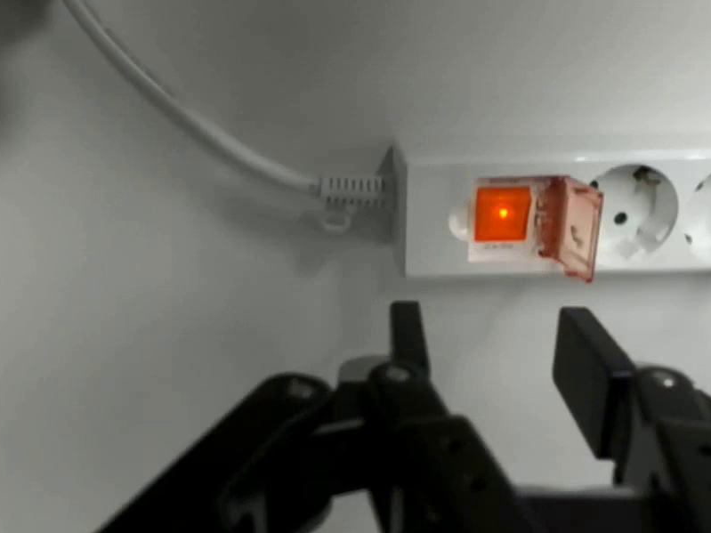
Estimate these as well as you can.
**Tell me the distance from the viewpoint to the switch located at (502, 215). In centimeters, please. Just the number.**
25.7

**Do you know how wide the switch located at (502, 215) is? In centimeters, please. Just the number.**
2.2

